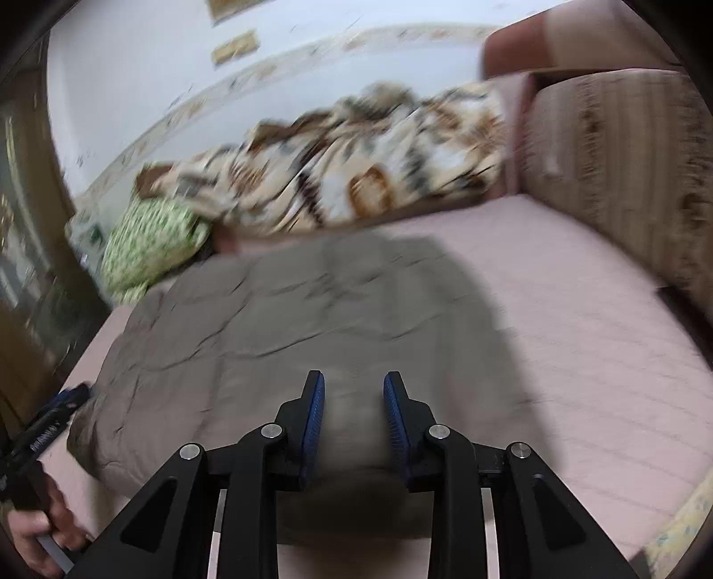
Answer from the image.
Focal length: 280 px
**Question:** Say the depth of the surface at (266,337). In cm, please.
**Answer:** About 20.4cm.

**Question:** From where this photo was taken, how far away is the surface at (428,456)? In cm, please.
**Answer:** The surface at (428,456) sits about 7.0cm away.

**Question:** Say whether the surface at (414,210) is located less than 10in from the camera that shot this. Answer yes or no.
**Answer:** no

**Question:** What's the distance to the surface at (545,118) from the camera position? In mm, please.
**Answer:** That's 399mm.

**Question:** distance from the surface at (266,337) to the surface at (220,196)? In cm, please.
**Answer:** That's roughly 55.8cm.

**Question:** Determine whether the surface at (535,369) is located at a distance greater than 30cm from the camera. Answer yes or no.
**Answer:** no

